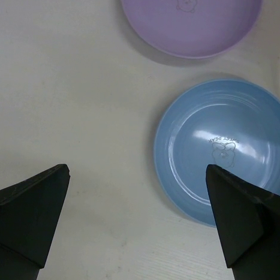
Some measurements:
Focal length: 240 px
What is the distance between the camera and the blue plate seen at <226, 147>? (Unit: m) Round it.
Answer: 0.33 m
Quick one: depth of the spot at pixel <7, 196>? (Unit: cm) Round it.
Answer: 9 cm
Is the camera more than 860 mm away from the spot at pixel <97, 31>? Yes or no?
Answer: No
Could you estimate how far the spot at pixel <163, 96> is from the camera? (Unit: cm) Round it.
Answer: 34 cm
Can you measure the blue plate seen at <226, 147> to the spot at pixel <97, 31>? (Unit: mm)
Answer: 250 mm
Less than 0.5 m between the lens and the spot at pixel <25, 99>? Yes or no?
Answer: Yes
